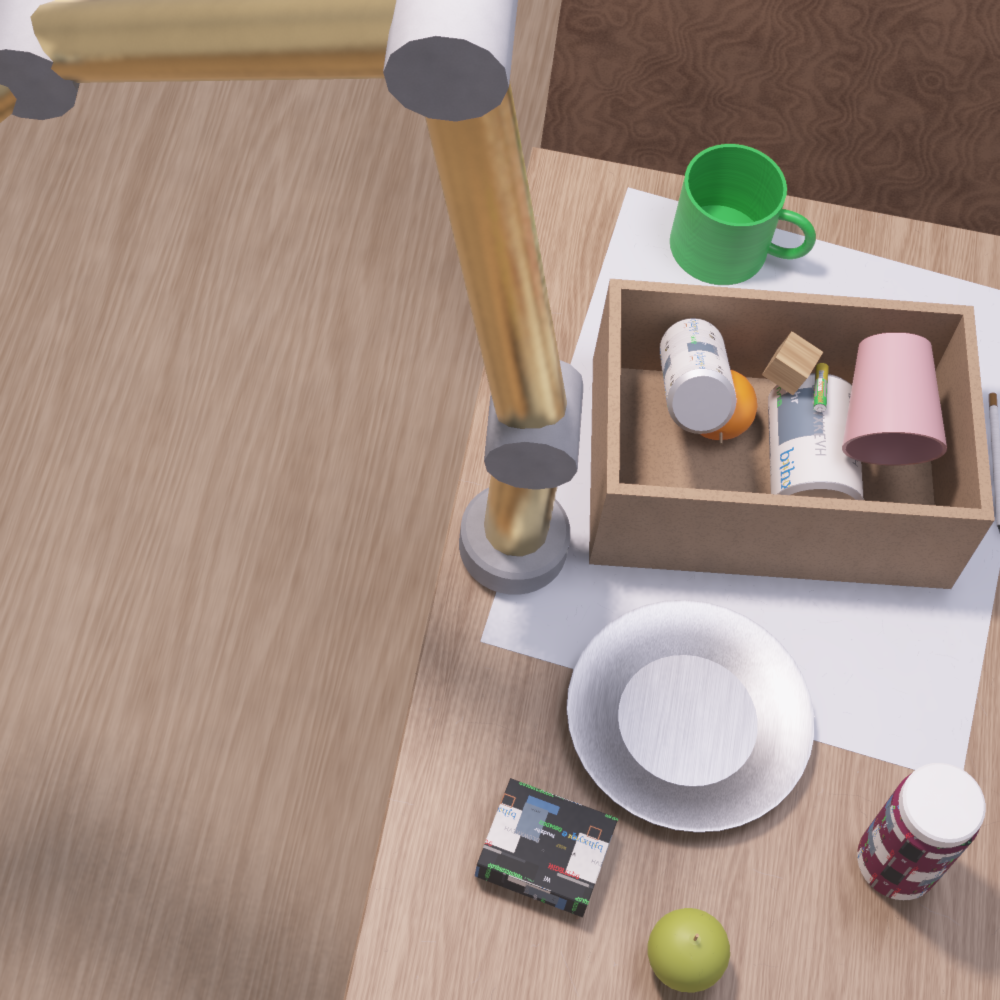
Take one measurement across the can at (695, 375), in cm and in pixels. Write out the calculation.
True size ≈ 5.1 cm
Edge pixels: (664, 380), (730, 371)
Apparent size = √((730 − 664)² + (380 − 371)²) = 67 px
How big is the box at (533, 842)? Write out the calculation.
True size ≈ 8.5 cm
Edge pixels: (491, 827), (600, 867)
Apparent size = √((600 − 491)² + (867 − 827)²) = 116 px
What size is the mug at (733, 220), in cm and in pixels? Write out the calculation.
True size ≈ 11.9 cm
Edge pixels: (704, 150), (756, 273)
Apparent size = √((756 − 704)² + (273 − 150)²) = 134 px
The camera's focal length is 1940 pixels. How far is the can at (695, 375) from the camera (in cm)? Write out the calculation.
Distance from the camera = focal length × true size ÷ apparent size = 1940 × 5.1 ÷ 67 = 147.7 cm
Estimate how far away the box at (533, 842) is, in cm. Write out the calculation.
Distance from the camera = focal length × true size ÷ apparent size = 1940 × 8.5 ÷ 116 = 142.2 cm
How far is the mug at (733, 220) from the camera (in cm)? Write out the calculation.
Distance from the camera = focal length × true size ÷ apparent size = 1940 × 11.9 ÷ 134 = 172.3 cm
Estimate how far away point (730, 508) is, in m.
1.488
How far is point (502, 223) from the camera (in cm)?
116.7
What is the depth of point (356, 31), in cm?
106.5
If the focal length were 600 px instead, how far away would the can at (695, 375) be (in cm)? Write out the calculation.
Distance from the camera = focal length × true size ÷ apparent size = 600 × 5.1 ÷ 67 = 45.7 cm
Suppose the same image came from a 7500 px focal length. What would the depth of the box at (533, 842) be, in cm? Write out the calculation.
Distance from the camera = focal length × true size ÷ apparent size = 7500 × 8.5 ÷ 116 = 549.6 cm
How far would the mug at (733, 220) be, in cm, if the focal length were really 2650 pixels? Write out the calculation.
Distance from the camera = focal length × true size ÷ apparent size = 2650 × 11.9 ÷ 134 = 235.3 cm
